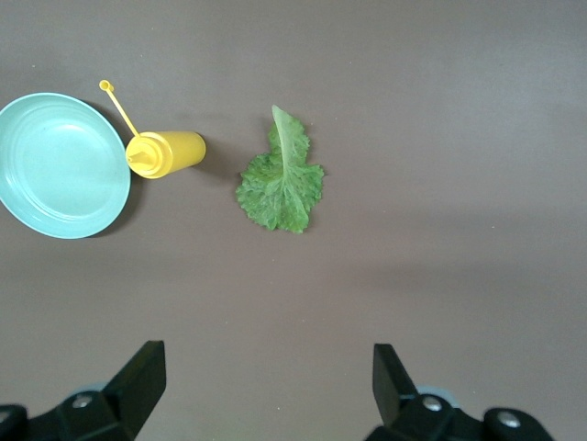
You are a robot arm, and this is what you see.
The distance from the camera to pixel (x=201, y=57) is 466 millimetres.
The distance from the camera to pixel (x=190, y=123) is 488 millimetres.
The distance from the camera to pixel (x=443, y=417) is 98 millimetres.
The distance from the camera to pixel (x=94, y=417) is 99 millimetres.
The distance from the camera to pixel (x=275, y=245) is 528 millimetres.
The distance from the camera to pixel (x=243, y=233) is 525 millimetres.
